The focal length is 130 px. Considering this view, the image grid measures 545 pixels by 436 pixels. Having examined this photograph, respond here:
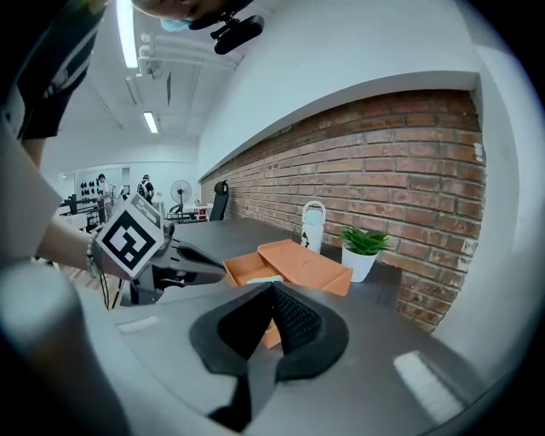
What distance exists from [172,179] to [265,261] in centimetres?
498.5

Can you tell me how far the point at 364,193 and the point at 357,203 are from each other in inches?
2.15

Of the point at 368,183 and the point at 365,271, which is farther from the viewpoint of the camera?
the point at 368,183

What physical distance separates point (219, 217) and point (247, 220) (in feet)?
1.775

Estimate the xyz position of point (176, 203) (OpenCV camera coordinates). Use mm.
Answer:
(-3306, -523, 3871)

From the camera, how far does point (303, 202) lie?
74.2 centimetres

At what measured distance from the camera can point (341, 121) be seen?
0.489 meters

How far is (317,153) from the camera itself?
0.632 metres

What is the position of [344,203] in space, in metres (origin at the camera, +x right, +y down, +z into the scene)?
(0.332, -0.069, 0.547)

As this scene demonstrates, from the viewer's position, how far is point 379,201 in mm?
425

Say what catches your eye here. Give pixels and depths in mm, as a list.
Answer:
- box (298, 265): 323 mm

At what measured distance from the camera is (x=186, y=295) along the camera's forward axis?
0.887ft

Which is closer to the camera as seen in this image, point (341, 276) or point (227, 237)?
point (341, 276)

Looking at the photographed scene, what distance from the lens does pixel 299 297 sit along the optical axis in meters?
0.079

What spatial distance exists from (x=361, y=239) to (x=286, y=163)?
2.222 ft

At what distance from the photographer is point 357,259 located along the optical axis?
1.041ft

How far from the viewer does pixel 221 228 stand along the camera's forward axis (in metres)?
0.888

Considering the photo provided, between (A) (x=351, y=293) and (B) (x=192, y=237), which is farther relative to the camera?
(B) (x=192, y=237)
